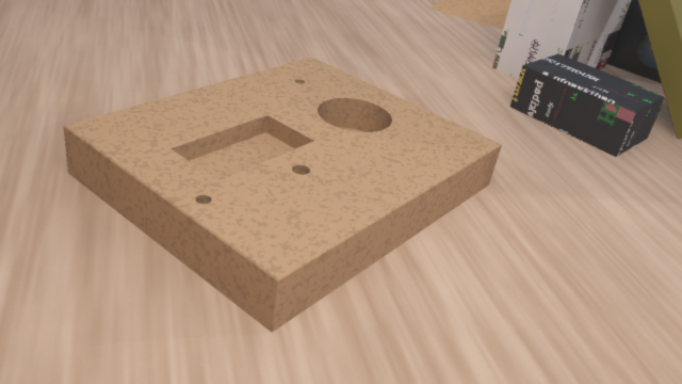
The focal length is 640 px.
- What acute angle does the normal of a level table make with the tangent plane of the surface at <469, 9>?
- About 81 degrees
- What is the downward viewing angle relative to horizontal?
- About 32 degrees
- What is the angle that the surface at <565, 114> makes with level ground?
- About 90 degrees
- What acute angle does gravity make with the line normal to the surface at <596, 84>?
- About 0 degrees
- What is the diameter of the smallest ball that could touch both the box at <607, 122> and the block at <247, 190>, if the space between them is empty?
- About 8 cm
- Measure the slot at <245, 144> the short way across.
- About 3 cm
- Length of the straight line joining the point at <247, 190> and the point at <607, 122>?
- About 20 cm
